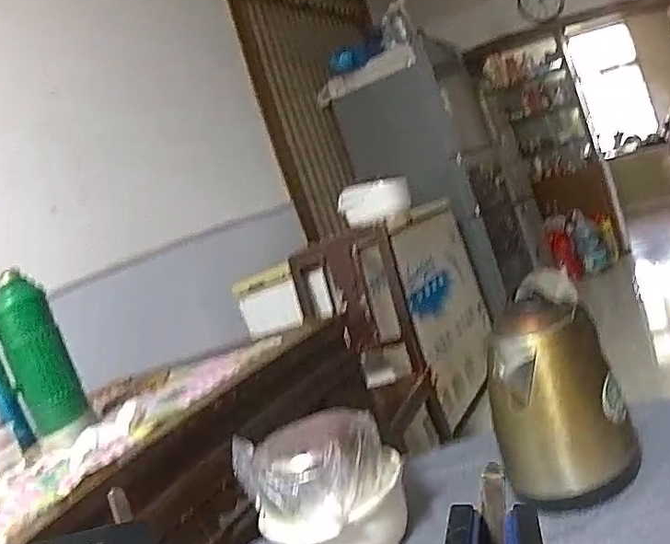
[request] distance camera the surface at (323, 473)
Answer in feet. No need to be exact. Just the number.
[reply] 2
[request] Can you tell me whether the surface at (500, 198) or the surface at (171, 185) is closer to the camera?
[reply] surface at (171, 185)
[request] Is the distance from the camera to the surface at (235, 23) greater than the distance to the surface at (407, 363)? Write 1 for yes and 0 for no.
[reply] 1
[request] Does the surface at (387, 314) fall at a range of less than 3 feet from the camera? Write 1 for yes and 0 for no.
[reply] 0
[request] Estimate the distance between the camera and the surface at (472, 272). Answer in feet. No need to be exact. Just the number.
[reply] 9
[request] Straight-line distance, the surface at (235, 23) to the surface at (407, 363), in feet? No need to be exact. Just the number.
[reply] 7
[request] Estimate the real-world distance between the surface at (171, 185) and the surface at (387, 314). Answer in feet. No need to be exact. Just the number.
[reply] 3
